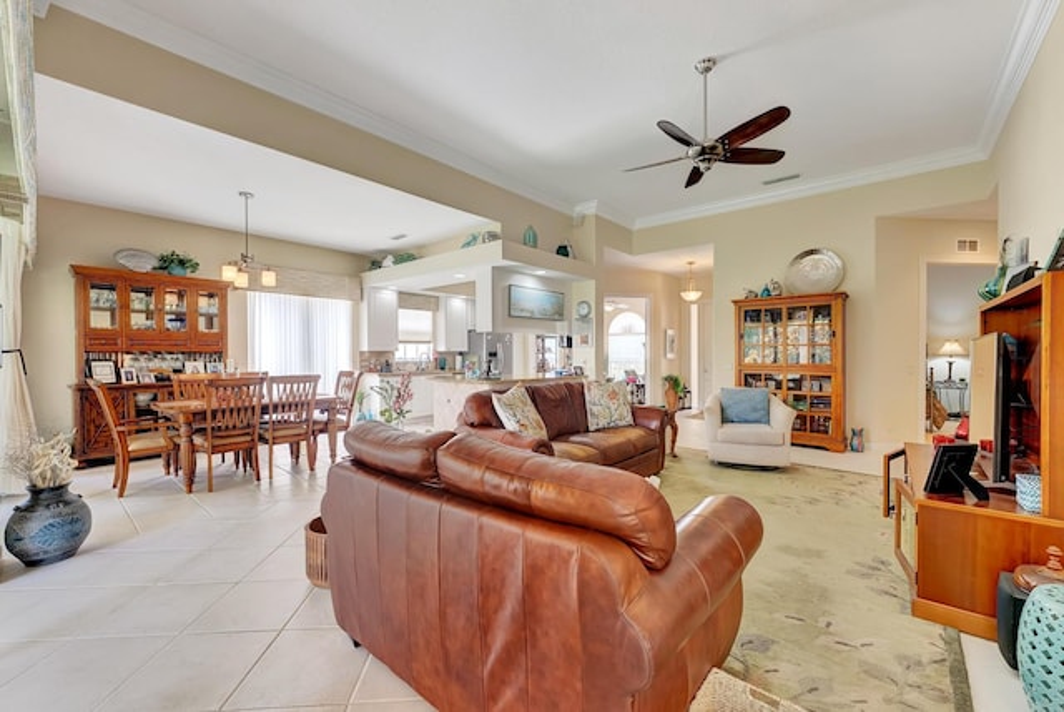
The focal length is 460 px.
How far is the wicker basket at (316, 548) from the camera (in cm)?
228.1
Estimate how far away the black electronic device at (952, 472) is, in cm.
212.5
